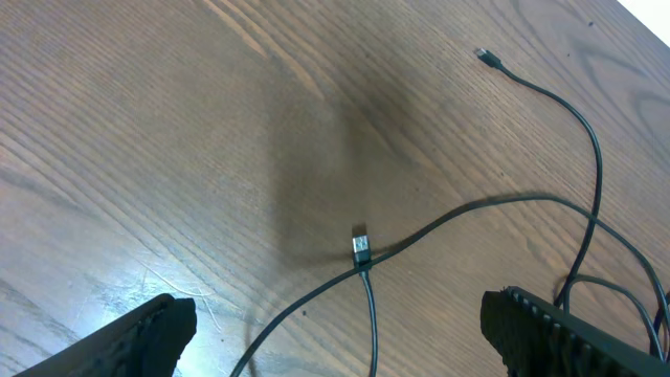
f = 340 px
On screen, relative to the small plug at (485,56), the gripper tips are lower.
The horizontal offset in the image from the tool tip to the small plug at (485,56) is 15 cm right.
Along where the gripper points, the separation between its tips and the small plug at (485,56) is 31 cm.
